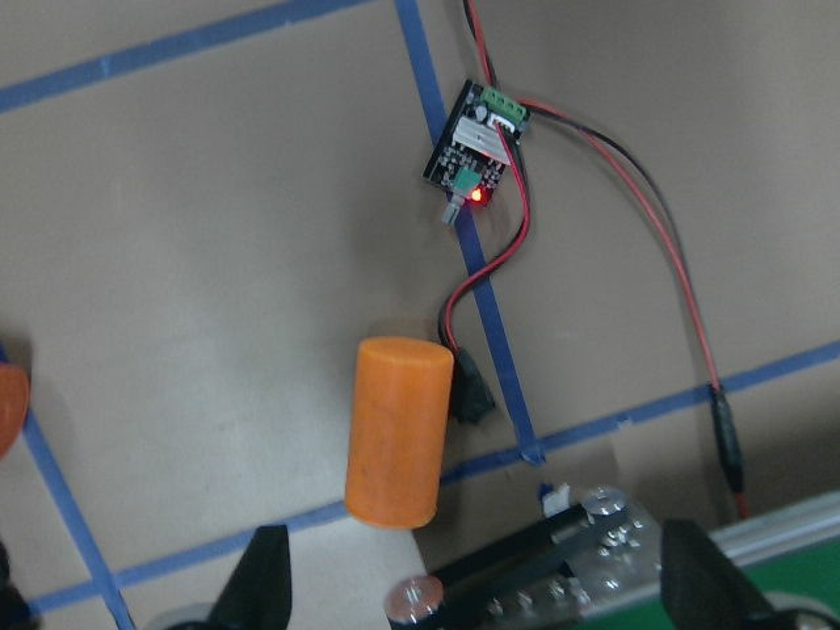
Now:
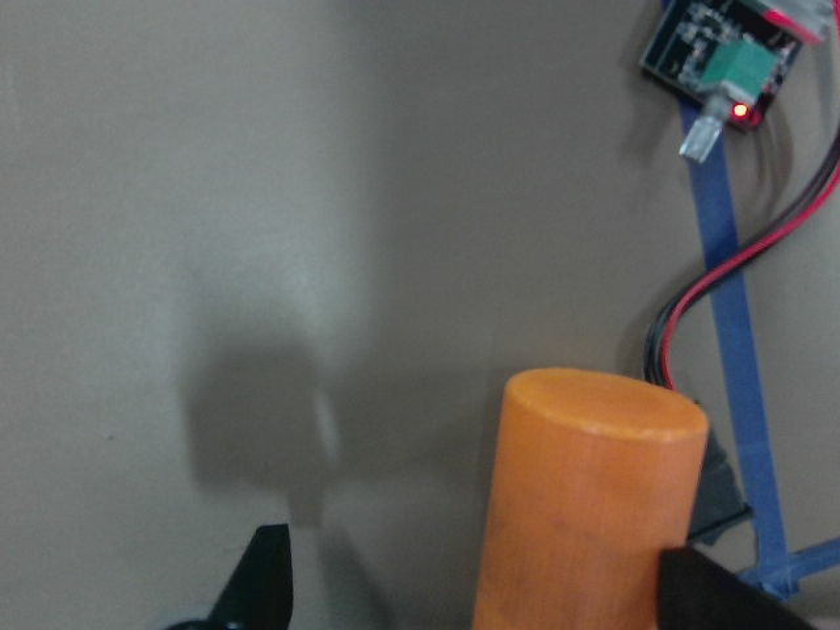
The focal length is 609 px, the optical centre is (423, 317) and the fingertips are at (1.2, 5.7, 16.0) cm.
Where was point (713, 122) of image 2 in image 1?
[454, 206]
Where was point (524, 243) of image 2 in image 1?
[372, 265]
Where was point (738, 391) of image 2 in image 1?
[495, 344]
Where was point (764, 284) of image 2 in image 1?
[502, 284]
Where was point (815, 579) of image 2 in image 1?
[555, 454]
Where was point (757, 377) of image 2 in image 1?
[504, 336]
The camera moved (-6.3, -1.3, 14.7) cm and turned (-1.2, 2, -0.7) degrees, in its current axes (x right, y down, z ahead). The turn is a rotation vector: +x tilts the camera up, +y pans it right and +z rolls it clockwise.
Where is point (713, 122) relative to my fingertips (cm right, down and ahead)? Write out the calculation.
Same point in image 1: (454, 206)
Lens distortion: small
With the camera's turn undone = (454, 206) rotated by (1.2, -2, 0.7) degrees = (434, 193)
Parallax in x = 434 − 713 = -279 px
Pixels from centre = 434 − 423 = 11 px
Depth = (focal length × move right − pixels from centre × move ahead) ÷ parallax = (609 × (-6.3) − 11 × 14.7) ÷ (-279) = (-3836.7 − 161.7) ÷ (-279) = -3998.4 ÷ (-279) = 14.3 cm
Right of the camera = (x − centre x) × depth ÷ focal length = (713 − 423) × 14.3 ÷ 609 = 6.8 cm
Down from the camera = (y − centre y) × depth ÷ focal length = (122 − 317) × 14.3 ÷ 609 = -4.6 cm
Offset = (right, down, depth) − fingertips = (6.8, -4.6, 14.3) − (1.2, 5.7, 16.0) = (5.6, -10.3, -1.7) cm
If I closed now, would that point be between the fingertips? no
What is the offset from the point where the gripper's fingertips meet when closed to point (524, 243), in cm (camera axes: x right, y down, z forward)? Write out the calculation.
Same point in image 1: (372, 265)
Lens distortion: small
With the camera's turn undone = (372, 265) rotated by (1.2, -2, 0.7) degrees = (351, 251)
Parallax in x = 351 − 524 = -173 px
Pixels from centre = 351 − 423 = -72 px
Depth = (focal length × move right − pixels from centre × move ahead) ÷ parallax = (609 × (-6.3) − (-72) × 14.7) ÷ (-173) = (-3836.7 − (-1058.4)) ÷ (-173) = -2778.3 ÷ (-173) = 16.1 cm
Right of the camera = (x − centre x) × depth ÷ focal length = (524 − 423) × 16.1 ÷ 609 = 2.7 cm
Down from the camera = (y − centre y) × depth ÷ focal length = (243 − 317) × 16.1 ÷ 609 = -2.0 cm
Offset = (right, down, depth) − fingertips = (2.7, -2.0, 16.1) − (1.2, 5.7, 16.0) = (1.5, -7.7, 0.1) cm
If I closed now, would that point be between the fingertips? no
